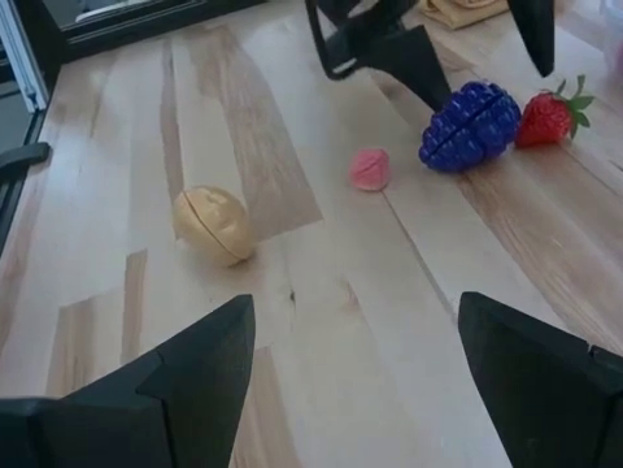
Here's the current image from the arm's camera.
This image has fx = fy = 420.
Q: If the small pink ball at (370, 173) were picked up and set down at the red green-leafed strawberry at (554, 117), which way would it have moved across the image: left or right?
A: right
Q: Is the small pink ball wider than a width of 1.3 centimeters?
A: yep
